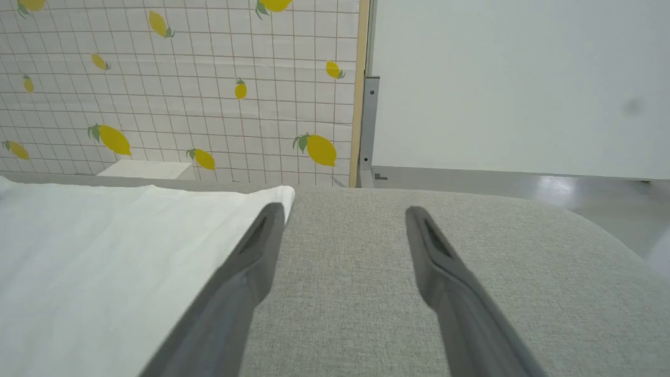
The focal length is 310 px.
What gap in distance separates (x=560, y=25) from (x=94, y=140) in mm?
1385

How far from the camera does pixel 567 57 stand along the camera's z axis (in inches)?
35.05

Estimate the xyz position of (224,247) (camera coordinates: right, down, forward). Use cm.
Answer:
(-8.6, 4.6, 23.9)

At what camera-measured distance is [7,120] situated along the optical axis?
85.3cm

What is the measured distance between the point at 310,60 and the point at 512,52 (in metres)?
0.609

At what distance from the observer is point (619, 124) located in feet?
3.224

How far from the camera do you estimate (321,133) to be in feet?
2.718

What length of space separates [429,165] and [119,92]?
972 mm

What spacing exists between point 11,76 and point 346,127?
92.7 cm

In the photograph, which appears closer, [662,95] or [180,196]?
[180,196]

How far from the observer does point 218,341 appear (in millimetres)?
66

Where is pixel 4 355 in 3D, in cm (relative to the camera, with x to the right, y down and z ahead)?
(-17.8, 9.0, 15.4)

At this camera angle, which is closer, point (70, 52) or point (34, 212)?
point (34, 212)

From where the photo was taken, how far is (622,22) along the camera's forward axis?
835mm

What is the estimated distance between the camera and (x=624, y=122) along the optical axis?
3.208 feet

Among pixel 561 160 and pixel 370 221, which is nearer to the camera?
pixel 370 221

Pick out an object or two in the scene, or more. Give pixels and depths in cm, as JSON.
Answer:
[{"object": "white panel", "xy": [527, 67], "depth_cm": 91.0}, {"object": "lemon-patterned wall", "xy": [183, 74], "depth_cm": 76.8}, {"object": "garment", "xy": [59, 254], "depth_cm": 22.8}]

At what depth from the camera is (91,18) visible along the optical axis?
2.321ft
